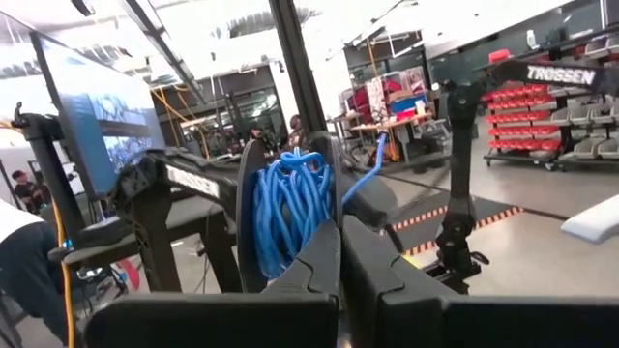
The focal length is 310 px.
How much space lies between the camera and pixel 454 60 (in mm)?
5126

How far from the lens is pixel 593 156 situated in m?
2.715

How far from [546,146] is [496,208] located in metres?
1.099

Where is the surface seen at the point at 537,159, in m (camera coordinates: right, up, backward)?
(2.302, 0.175, -3.175)

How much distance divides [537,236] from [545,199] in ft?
2.048

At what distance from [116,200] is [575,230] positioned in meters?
0.997

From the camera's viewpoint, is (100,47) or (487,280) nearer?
(487,280)

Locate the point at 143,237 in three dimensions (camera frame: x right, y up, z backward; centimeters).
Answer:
(-25.7, -9.2, -47.5)

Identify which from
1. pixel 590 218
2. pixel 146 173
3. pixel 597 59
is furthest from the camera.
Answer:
pixel 597 59

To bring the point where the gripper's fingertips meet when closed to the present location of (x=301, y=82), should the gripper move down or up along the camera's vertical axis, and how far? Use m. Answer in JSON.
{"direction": "up", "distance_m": 0.189}

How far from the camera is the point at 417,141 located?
430.8cm

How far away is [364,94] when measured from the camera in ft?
17.552

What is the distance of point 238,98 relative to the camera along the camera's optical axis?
4.941m

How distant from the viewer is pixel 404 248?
240.1 cm

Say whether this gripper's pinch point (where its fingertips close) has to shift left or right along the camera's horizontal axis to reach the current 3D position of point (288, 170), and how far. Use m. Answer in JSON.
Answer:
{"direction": "left", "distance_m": 0.020}

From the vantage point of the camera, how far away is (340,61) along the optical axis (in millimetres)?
5229

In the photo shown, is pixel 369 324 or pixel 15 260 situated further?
pixel 15 260

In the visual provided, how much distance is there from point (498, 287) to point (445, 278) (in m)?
1.379

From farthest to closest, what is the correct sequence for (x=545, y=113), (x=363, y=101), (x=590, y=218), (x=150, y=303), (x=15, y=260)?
(x=363, y=101)
(x=545, y=113)
(x=15, y=260)
(x=590, y=218)
(x=150, y=303)

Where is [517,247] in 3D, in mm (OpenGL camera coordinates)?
(1366, -470, -2061)

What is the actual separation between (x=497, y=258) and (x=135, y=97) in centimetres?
221.4

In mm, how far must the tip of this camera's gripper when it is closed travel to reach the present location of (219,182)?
282

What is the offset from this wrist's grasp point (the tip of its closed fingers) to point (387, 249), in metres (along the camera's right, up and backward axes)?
(0.008, 0.001, 0.034)

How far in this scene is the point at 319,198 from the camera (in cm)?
11.8

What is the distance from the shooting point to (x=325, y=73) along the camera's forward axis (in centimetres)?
519.6

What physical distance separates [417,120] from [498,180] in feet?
4.665

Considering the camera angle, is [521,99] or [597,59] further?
[521,99]
